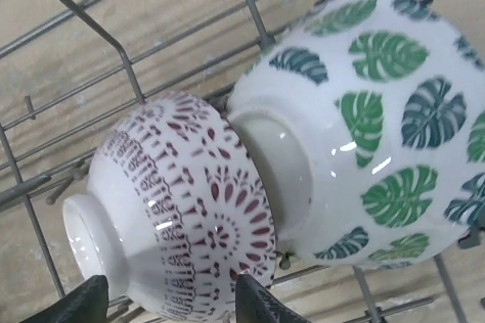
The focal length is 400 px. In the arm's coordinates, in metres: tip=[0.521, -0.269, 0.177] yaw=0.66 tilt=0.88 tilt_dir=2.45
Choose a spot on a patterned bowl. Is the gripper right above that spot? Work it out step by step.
Patterned bowl: at (364, 118)
Where the gripper would land: (174, 281)
Error right in the image ~ 0.066 m
Error up in the image ~ 0.056 m
Image right, in the arm's axes = (cos(yaw), sin(yaw)) = (cos(0.66), sin(0.66)) = (0.790, 0.613)
Image up, in the arm's axes = (-sin(yaw), cos(yaw)) = (-0.613, 0.790)
Move = error right * image right + error up * image up = 0.066 * (0.790, 0.613) + 0.056 * (-0.613, 0.790) = (0.018, 0.085) m
New position = tip + move = (0.521, -0.269) + (0.018, 0.085) = (0.539, -0.184) m
Length of the move = sqrt(0.018**2 + 0.085**2) = 0.087 m
Lined up (within 0.02 m)? 0.087 >= 0.02, so no
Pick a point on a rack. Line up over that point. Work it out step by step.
Rack: at (14, 197)
Where the gripper would land: (174, 281)
Error right in the image ~ -0.148 m
Error up in the image ~ 0.040 m
Image right, in the arm's axes = (cos(yaw), sin(yaw)) = (cos(0.66), sin(0.66)) = (0.790, 0.613)
Image up, in the arm's axes = (-sin(yaw), cos(yaw)) = (-0.613, 0.790)
Move = error right * image right + error up * image up = -0.148 * (0.790, 0.613) + 0.040 * (-0.613, 0.790) = (-0.141, -0.059) m
New position = tip + move = (0.521, -0.269) + (-0.141, -0.059) = (0.380, -0.328) m
Length of the move = sqrt((-0.141)**2 + (-0.059)**2) = 0.153 m
Lined up already (within 0.02 m)? 0.153 >= 0.02, so no
